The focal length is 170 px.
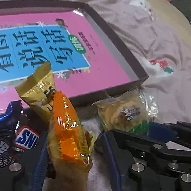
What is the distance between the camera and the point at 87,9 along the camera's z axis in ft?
1.09

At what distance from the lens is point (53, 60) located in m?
0.23

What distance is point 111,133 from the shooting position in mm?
116

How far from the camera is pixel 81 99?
19.0 cm

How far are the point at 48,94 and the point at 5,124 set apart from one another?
0.142 ft

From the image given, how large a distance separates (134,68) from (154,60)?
12.9cm

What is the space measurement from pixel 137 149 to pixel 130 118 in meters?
0.04

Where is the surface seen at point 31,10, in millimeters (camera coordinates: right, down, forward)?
(-124, -168, 278)

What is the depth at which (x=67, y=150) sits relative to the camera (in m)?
0.09

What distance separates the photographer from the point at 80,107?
207 mm

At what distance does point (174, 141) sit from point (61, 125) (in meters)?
0.13

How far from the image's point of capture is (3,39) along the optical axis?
218mm

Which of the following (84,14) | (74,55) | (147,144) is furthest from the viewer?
(84,14)

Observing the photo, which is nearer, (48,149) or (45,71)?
(48,149)

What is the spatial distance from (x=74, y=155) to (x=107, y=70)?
19.4 cm

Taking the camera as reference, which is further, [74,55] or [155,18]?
[155,18]

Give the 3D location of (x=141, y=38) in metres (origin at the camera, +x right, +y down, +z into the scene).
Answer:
(0.116, -0.139, 0.386)

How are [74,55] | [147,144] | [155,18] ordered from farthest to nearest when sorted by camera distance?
[155,18] → [74,55] → [147,144]

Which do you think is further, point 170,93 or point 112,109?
point 170,93

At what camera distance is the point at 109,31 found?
304mm

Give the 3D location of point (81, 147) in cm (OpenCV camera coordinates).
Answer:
(-0.8, 3.2, 10.0)

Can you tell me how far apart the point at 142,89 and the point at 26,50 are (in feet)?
0.64

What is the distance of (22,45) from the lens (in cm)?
22.6
